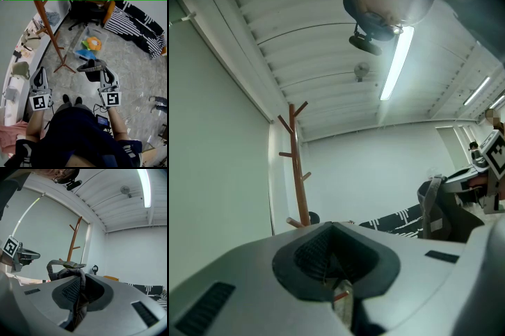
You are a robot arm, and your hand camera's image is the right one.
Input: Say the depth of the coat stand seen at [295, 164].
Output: 39.0 centimeters
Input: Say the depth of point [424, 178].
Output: 239.1 centimeters
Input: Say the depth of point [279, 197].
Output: 119.8 centimeters
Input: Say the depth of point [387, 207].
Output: 225.6 centimeters
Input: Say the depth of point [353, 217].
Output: 223.4 centimeters
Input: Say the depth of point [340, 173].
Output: 253.3 centimeters
